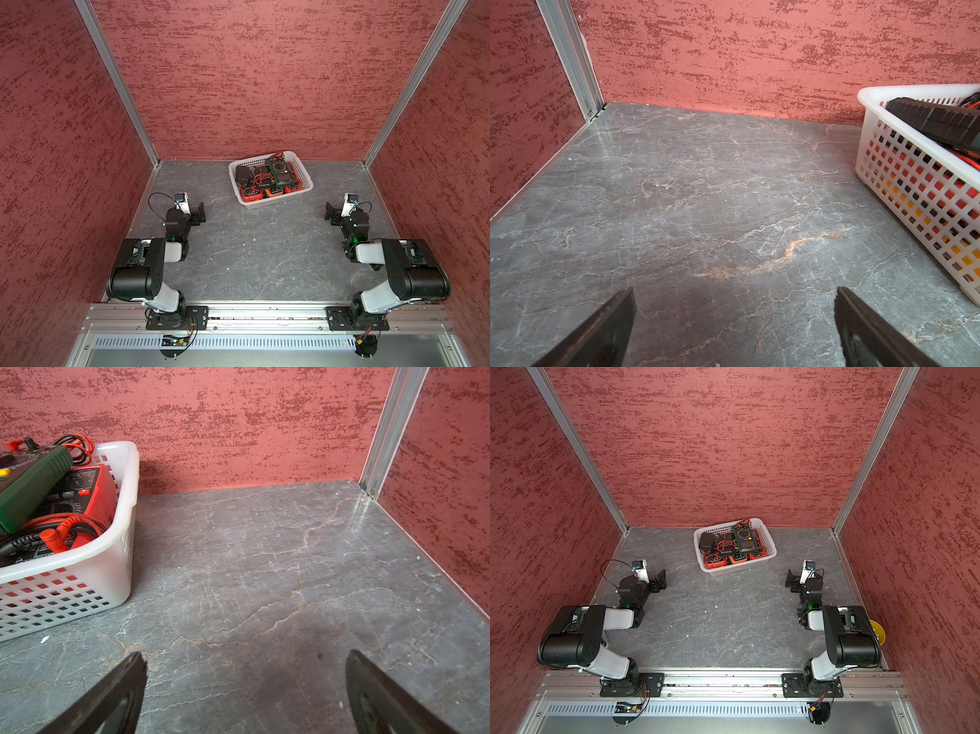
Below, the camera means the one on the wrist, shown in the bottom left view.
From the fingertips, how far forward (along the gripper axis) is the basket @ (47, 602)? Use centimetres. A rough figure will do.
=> 8
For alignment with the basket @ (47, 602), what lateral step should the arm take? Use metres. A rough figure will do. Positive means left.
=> +0.17
